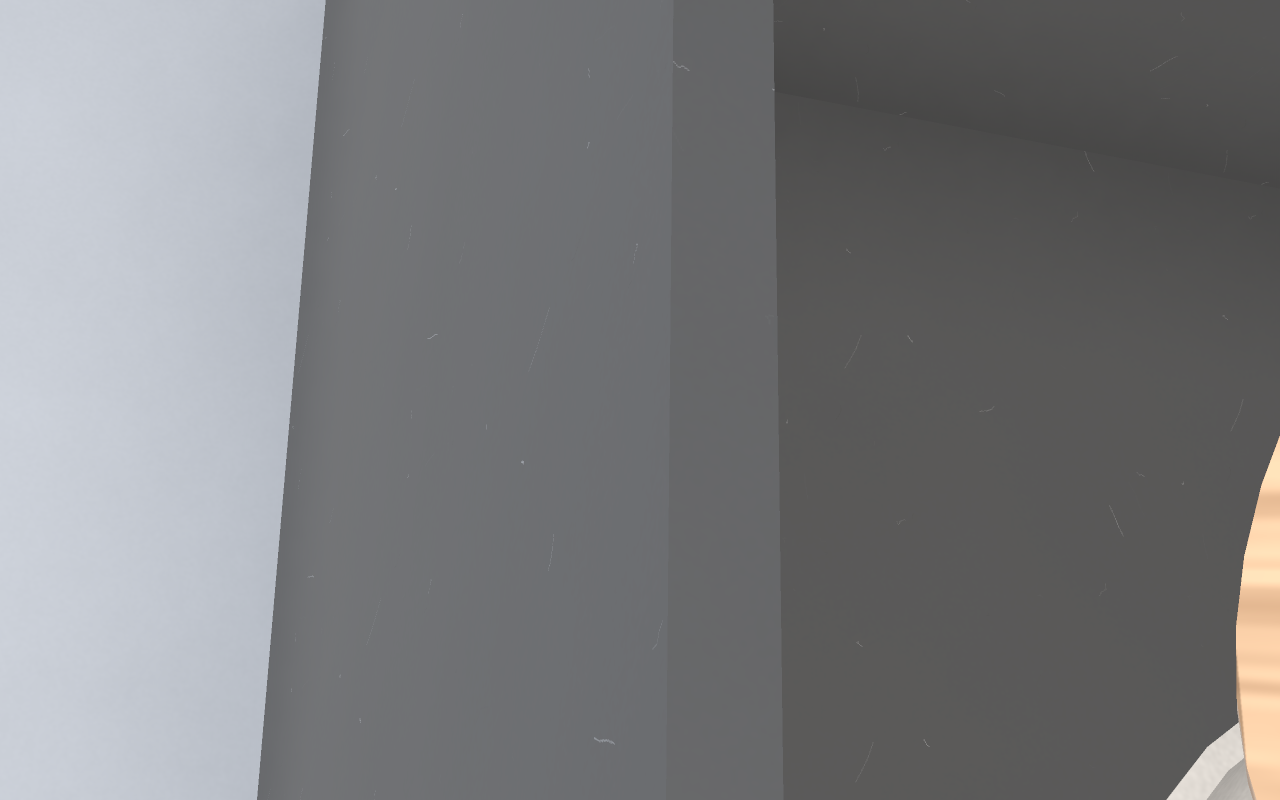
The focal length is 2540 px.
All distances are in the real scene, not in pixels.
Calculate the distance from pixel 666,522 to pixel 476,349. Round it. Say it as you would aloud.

seven centimetres

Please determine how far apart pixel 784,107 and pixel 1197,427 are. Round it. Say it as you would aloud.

eight centimetres

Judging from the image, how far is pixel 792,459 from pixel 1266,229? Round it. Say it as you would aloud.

ten centimetres

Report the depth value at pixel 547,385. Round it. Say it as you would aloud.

twenty centimetres

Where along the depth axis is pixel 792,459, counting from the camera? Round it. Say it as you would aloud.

thirty-seven centimetres

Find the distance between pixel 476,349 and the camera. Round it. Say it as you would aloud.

twenty-three centimetres

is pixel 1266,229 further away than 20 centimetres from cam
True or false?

true

